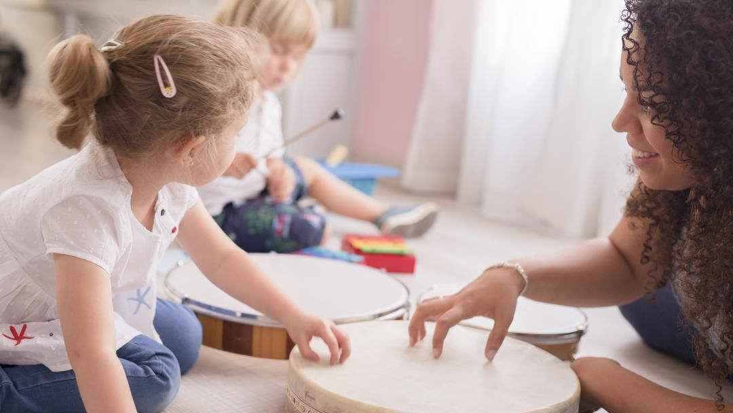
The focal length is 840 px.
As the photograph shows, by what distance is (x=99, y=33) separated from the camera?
3676 millimetres

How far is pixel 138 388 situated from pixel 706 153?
69cm

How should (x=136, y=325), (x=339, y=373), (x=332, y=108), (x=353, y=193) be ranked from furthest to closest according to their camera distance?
(x=332, y=108) → (x=353, y=193) → (x=136, y=325) → (x=339, y=373)

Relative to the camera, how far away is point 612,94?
2.17 m

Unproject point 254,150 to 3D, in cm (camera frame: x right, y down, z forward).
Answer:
(-24, -12, 184)

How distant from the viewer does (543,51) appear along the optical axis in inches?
92.5

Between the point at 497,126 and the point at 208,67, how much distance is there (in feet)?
5.45

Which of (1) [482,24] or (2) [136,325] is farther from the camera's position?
(1) [482,24]

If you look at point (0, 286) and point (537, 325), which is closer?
point (0, 286)

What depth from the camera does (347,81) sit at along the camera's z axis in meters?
3.07

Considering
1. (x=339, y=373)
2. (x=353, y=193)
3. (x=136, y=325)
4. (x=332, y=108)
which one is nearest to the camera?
(x=339, y=373)

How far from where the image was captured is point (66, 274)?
2.77 feet

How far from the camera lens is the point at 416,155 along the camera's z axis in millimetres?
2727

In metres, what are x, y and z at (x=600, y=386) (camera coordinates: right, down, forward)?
(0.29, 0.22, 1.02)

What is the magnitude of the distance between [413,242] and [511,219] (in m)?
0.49

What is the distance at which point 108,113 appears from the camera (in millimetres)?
905

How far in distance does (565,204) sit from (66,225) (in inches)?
65.0

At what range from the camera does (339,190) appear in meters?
2.14

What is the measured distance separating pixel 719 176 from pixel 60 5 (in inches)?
150

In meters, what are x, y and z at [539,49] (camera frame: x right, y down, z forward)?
(0.48, -0.44, 2.35)

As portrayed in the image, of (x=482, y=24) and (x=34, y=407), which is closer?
(x=34, y=407)

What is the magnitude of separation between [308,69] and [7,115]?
167 cm

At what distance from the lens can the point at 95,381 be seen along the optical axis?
80 cm
